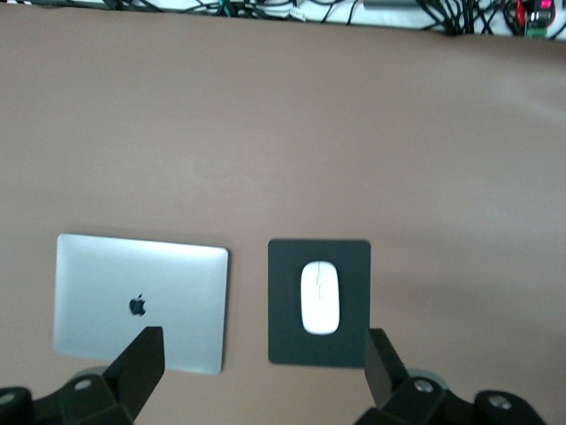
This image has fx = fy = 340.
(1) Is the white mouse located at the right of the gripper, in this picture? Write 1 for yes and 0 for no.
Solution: 1
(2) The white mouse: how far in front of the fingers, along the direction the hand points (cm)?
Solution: 36.3 centimetres.
